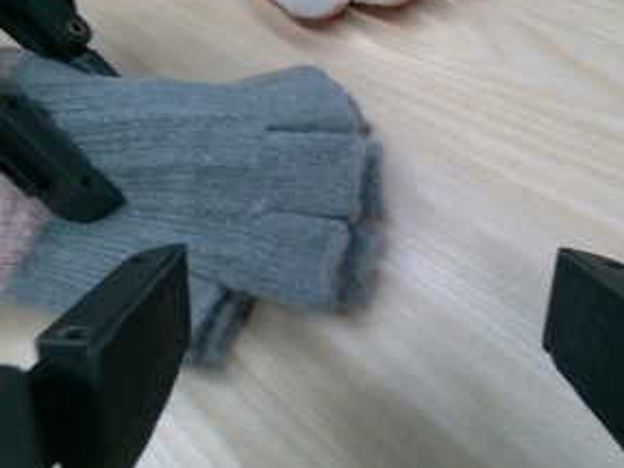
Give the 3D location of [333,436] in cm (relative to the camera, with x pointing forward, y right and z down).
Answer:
(12.9, 0.6, 5.6)

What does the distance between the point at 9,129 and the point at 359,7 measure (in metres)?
0.15

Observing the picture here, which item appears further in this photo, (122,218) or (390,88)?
(390,88)

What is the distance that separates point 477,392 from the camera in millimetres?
128

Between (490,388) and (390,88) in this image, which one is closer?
(490,388)

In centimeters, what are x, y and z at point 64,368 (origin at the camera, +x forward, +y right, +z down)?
(6.4, -3.4, 1.8)

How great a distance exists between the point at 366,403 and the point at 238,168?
0.249 ft

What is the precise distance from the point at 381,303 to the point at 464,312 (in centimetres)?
2.5

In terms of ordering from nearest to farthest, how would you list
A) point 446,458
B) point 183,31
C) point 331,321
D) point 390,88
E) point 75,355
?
point 75,355, point 446,458, point 331,321, point 390,88, point 183,31

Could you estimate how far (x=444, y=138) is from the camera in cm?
17.1

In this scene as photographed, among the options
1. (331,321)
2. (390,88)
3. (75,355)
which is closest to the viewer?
(75,355)

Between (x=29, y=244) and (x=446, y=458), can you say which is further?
(x=29, y=244)

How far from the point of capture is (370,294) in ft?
0.48

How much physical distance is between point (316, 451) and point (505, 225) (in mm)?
90

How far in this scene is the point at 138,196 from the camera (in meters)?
0.14

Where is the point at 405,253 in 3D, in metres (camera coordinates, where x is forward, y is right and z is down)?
(0.151, 0.030, 0.006)

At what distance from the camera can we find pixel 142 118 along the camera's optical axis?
137mm

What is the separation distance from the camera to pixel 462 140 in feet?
0.56

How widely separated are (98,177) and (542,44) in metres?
0.17

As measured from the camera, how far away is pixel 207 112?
13.9cm

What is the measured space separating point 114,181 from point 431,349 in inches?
4.18

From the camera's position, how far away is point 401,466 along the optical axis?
4.82 inches

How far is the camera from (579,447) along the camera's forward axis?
0.12m
